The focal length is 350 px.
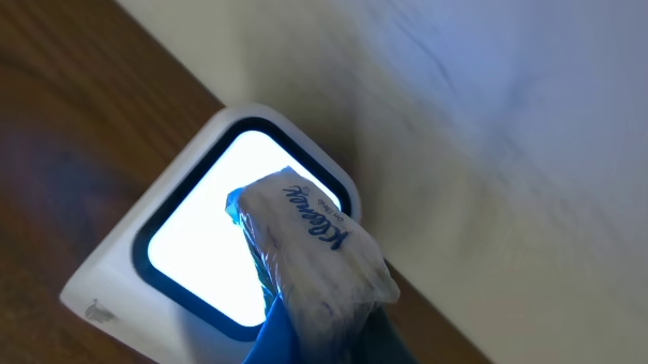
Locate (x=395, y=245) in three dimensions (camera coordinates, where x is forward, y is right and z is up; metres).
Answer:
(0.278, 0.057, -0.051)

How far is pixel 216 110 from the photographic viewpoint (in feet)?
0.809

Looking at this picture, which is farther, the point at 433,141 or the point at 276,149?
the point at 433,141

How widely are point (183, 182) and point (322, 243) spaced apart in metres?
0.084

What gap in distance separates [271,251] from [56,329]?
0.505 feet

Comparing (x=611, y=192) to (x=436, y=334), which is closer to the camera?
(x=611, y=192)

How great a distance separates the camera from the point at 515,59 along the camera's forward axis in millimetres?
143

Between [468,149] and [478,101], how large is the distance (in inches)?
1.15

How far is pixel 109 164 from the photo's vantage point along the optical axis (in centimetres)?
19.9

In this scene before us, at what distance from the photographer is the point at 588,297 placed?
215mm

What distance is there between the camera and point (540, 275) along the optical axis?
0.222 meters

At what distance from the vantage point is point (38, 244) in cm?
17.0

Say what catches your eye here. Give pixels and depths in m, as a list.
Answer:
- white barcode scanner (121, 282): 0.134 m

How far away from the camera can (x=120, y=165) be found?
0.202 metres

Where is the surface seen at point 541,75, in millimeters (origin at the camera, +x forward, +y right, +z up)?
(143, 88, 43)

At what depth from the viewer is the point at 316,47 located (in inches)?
7.20

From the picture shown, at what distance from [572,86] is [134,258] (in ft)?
0.614

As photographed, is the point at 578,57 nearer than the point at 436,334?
Yes
